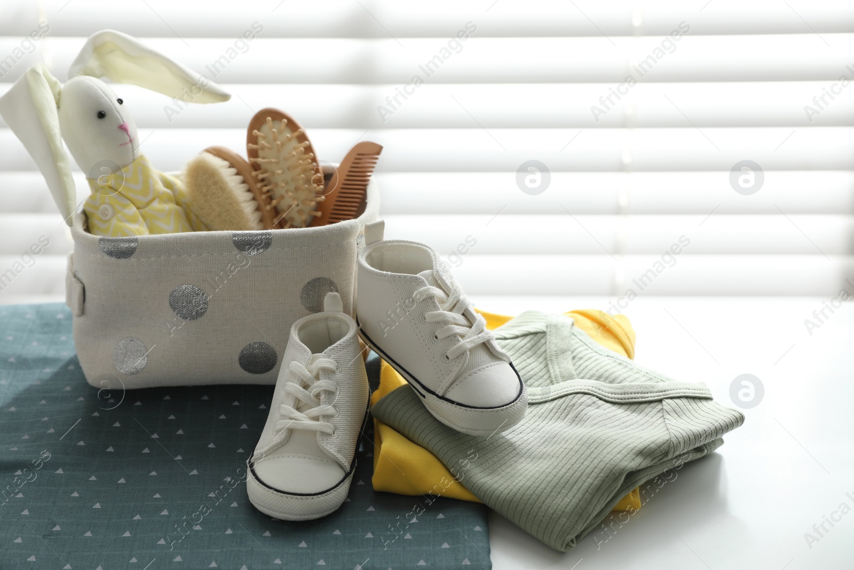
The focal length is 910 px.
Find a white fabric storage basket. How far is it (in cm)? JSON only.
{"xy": [204, 300], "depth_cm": 48.0}
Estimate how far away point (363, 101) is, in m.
0.666
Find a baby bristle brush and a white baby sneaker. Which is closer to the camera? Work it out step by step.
Baby bristle brush: pixel (285, 166), depth ≈ 51.4 cm
White baby sneaker: pixel (313, 420), depth ≈ 42.7 cm
Depths: 42.7 < 51.4
Closer: white baby sneaker
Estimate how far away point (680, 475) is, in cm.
44.7
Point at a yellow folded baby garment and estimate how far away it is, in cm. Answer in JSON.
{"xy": [427, 468], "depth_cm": 43.1}
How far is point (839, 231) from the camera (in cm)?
69.8
